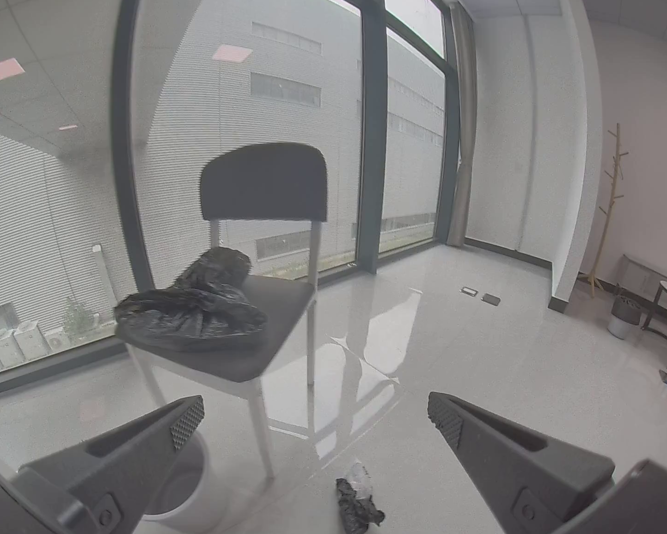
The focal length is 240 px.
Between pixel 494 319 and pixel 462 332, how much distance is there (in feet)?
1.062

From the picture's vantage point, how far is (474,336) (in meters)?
1.126

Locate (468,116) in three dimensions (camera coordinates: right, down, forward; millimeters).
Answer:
(1494, -1642, 2208)

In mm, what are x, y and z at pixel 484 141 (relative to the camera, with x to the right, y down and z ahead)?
(1743, -1436, 2351)

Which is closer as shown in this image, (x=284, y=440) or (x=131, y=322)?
(x=131, y=322)

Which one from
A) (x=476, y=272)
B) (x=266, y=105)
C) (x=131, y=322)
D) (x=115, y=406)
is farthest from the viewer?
(x=476, y=272)

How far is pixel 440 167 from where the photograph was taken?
2.494m

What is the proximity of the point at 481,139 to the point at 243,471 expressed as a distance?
3379 mm

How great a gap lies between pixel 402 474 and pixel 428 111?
2734 mm

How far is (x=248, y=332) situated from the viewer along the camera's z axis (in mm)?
393

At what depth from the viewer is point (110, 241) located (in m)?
0.764

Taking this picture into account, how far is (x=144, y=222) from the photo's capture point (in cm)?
84.4

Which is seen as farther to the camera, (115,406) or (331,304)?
(331,304)

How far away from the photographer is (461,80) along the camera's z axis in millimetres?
2090

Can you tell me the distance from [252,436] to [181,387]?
36.1 centimetres

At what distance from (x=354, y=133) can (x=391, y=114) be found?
464mm

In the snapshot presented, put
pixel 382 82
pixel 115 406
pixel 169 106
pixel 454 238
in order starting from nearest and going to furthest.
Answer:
pixel 115 406 → pixel 169 106 → pixel 382 82 → pixel 454 238

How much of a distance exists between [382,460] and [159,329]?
67.5cm

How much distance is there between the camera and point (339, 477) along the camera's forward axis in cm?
51.4

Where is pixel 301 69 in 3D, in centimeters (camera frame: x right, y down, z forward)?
(-16.0, -112.8, 113.6)

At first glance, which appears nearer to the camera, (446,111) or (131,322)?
(131,322)

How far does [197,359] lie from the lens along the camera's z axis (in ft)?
1.117

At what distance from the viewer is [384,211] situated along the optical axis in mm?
1954
